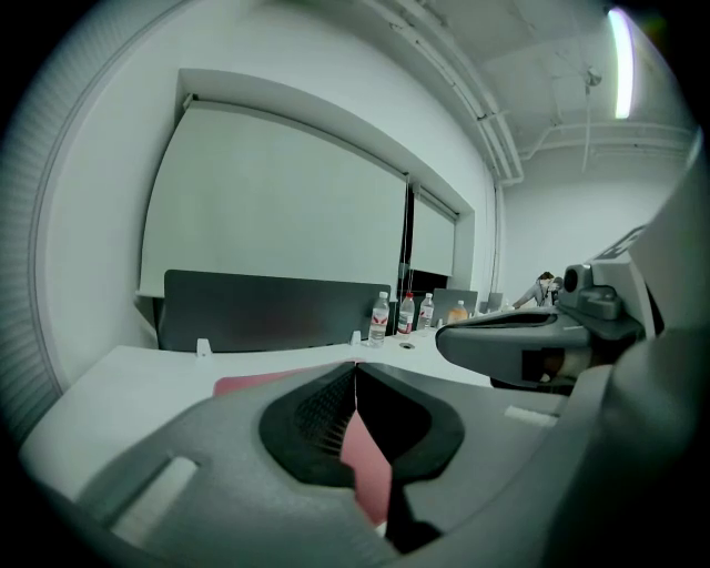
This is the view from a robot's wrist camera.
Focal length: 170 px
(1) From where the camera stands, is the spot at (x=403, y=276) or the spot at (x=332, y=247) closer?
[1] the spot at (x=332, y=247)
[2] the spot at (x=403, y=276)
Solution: 1
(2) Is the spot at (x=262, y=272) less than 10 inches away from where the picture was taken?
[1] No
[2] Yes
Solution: 1
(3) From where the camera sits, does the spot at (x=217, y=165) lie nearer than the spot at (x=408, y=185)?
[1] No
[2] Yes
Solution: 2
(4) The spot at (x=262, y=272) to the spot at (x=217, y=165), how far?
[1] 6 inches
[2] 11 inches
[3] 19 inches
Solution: 3
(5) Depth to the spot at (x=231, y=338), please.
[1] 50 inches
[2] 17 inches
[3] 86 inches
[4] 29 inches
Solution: 2
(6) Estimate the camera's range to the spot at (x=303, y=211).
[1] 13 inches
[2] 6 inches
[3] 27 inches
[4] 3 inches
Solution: 3
